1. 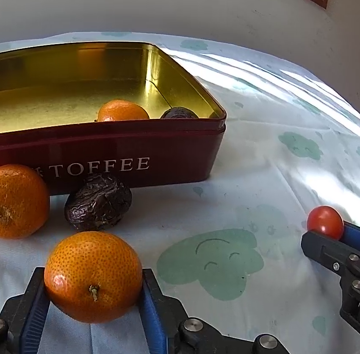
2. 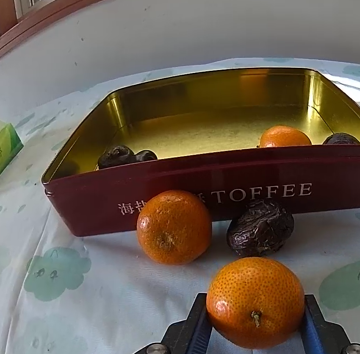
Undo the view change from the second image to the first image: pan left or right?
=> left
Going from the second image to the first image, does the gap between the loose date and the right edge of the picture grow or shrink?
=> grow
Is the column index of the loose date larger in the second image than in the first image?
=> yes
